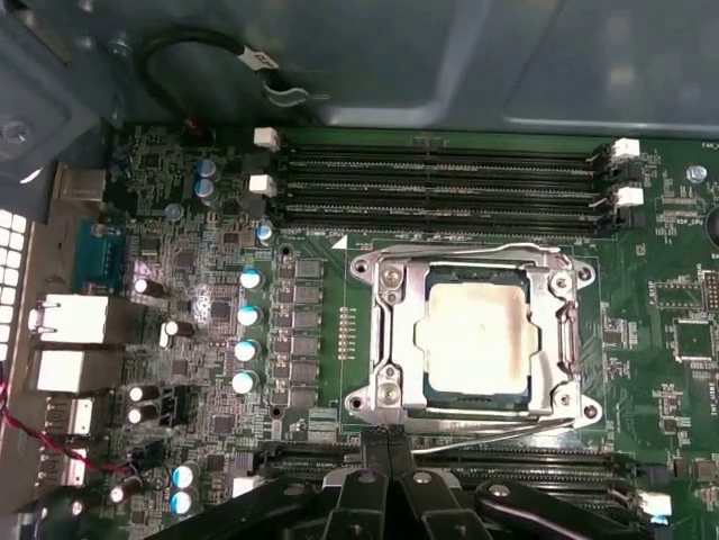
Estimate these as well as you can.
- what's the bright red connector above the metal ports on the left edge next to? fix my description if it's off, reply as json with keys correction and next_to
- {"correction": "the connector is teal-blue, not red", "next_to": "the silver metal port housings just below it"}
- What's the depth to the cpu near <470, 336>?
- 175 mm
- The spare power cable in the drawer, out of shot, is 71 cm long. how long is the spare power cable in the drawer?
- The spare power cable is 71 cm long.
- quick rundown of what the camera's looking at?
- It's looking down into a computer case with a motherboard fitted. A processor sits in a metal frame right of centre, with long black slots above and below it and rear ports along the left. Dark gripper parts poke in at the bottom edge.
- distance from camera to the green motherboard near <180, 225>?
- 192 mm
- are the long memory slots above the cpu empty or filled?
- They're empty, no memory sticks are in them.
